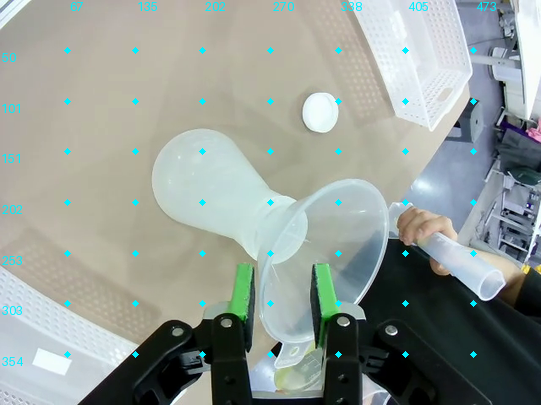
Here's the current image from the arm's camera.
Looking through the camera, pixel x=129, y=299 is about 33.1 cm away.
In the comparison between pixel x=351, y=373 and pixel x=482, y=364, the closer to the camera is pixel x=351, y=373.
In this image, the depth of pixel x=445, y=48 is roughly 47.3 cm.
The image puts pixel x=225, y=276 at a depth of 39.7 cm.
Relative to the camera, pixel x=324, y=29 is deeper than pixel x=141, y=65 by 9.8 cm.
